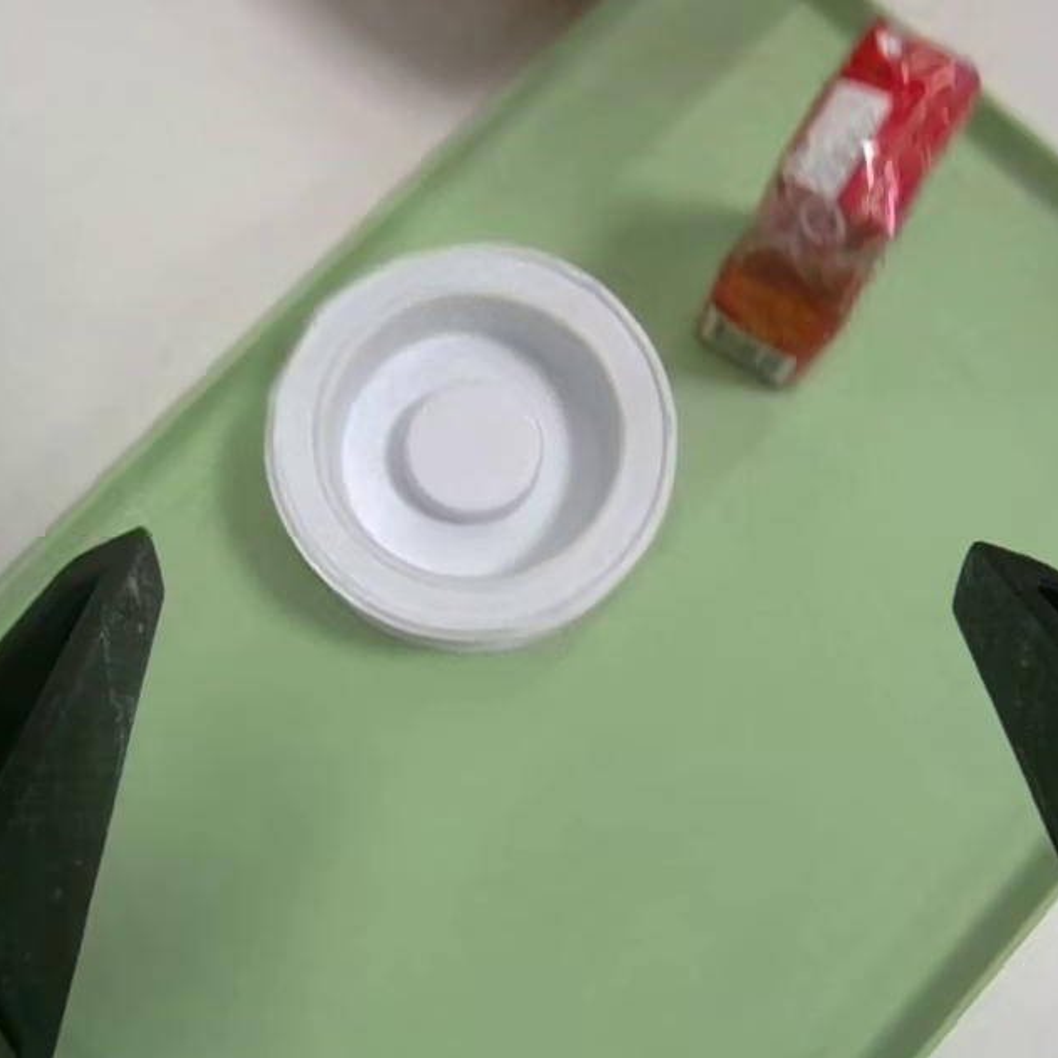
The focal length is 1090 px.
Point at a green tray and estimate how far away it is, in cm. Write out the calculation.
Pixel: (567, 902)
Endpoints: (273, 317), (968, 996)
Apparent span = sqrt((968 - 273)^2 + (996 - 317)^2) = 972 px
Actual span: about 27.5 cm
Depth = focal length * actual span / apparent span = 1090 * 27.5 / 972 = 30.8 cm
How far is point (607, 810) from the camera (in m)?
0.301
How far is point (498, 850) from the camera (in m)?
0.300
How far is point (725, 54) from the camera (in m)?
0.337
